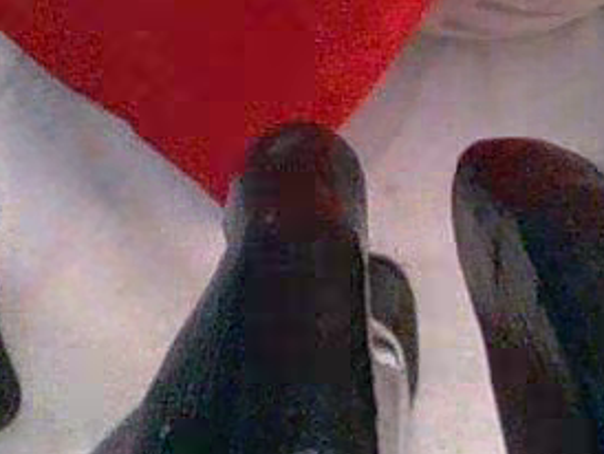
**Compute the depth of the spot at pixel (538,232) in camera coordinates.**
It's 2.9 inches away.

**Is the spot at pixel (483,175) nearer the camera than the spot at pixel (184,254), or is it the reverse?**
That would be the spot at pixel (483,175).

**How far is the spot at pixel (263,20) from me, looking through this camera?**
16.9 inches.

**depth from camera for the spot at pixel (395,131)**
About 24.8 inches from the camera.

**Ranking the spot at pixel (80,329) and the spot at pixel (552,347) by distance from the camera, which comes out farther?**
The spot at pixel (80,329).

